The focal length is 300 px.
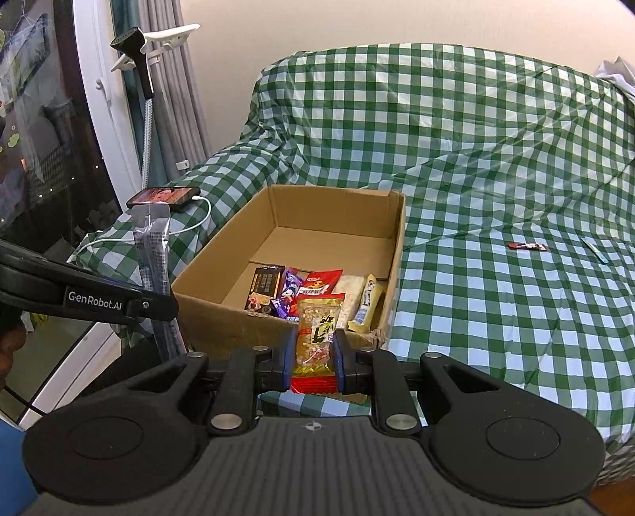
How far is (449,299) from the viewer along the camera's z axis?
0.461 metres

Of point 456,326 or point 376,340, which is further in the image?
point 456,326

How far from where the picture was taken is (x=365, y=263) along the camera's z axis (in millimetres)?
523

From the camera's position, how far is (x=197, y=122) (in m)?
1.053

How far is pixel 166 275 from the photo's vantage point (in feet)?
0.647

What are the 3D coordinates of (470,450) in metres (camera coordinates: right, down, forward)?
(0.030, 0.035, 0.043)

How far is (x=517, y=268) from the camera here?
49.0 centimetres

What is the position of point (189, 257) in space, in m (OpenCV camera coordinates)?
(-0.222, -0.015, 0.497)

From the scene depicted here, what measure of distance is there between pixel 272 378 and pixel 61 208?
1614 millimetres

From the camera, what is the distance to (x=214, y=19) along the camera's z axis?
0.803 metres

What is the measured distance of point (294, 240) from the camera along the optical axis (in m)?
0.600

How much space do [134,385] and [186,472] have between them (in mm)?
39

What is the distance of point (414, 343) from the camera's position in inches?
15.81

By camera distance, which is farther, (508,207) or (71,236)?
(71,236)

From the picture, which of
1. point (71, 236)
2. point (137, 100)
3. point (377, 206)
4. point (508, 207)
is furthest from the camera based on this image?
point (71, 236)

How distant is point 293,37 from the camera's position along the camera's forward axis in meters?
0.793

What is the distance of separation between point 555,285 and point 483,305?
0.185 m

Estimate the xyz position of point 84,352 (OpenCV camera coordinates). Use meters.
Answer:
(-0.938, 0.355, 0.907)

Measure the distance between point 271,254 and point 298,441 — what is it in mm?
529

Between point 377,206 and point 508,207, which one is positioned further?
point 508,207

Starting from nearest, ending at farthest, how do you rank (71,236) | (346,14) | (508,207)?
(508,207), (346,14), (71,236)

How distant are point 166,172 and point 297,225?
641 millimetres

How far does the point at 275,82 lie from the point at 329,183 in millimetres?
351
